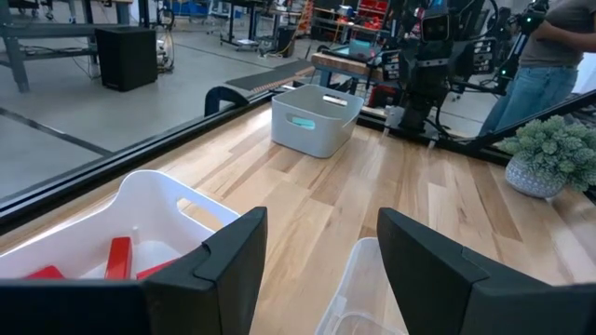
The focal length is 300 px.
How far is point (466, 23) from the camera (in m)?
0.579
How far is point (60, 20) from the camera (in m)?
3.255
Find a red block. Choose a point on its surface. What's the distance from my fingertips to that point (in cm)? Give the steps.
Where the fingertips would meet: pixel (328, 223), depth ≈ 11.0 cm
Red block: pixel (121, 249), depth ≈ 26.4 cm
Forward = object depth - fingertip depth = 26.4 - 11.0 = 15.4 cm
Right of the fingertips ≈ -16.7 cm
Down from the fingertips ≈ 5.1 cm
Straight-line distance = √(forward² + right² + down²) = √(15.4² + (-16.7)² + 5.1²) = 23.3 cm
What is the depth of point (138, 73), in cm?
323.7
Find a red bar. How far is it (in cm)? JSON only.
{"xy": [48, 270], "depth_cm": 22.9}
